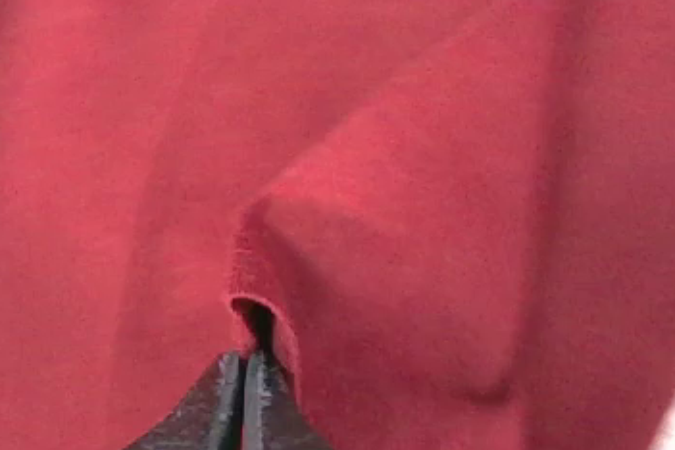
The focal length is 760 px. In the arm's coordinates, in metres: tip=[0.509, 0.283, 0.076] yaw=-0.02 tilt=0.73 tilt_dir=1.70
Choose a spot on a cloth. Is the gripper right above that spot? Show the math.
Cloth: pixel (450, 95)
Where the gripper would land: (281, 316)
Offset right in the picture ~ 0.043 m
Offset up in the picture ~ 0.058 m
Picture right, in the arm's axes = (cos(yaw), sin(yaw)) = (cos(-0.02), sin(-0.02)) = (1.000, -0.020)
Picture up, in the arm's axes = (-sin(yaw), cos(yaw)) = (0.020, 1.000)
Move = offset right * picture right + offset up * picture up = 0.043 * (1.000, -0.020) + 0.058 * (0.020, 1.000) = (0.044, 0.057) m
Target = tip + move = (0.509, 0.283) + (0.044, 0.057) = (0.553, 0.340) m
Distance to move = sqrt(0.044**2 + 0.057**2) = 0.072 m
Lined up (within 0.02 m)? 0.072 >= 0.02, so no
